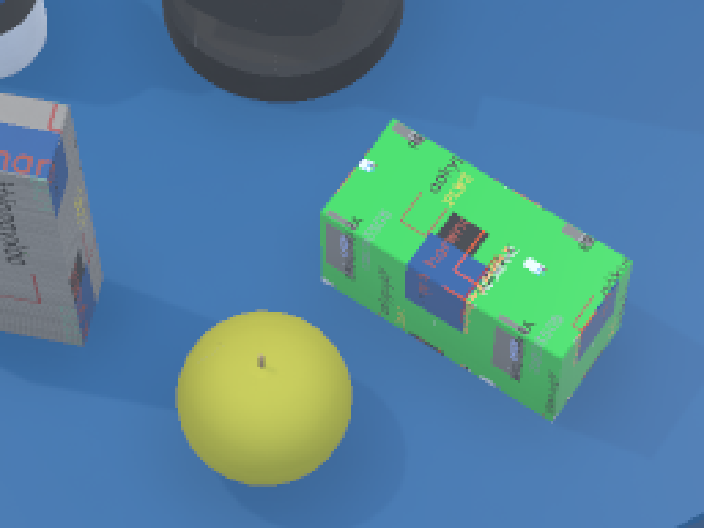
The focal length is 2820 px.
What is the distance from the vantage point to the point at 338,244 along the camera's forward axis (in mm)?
1339

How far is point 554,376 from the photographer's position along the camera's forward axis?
1307 mm

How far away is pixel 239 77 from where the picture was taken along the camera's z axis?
4.633 ft

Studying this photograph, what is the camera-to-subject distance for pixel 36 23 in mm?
1425

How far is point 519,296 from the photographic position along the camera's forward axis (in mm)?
1301

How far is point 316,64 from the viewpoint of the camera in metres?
1.40
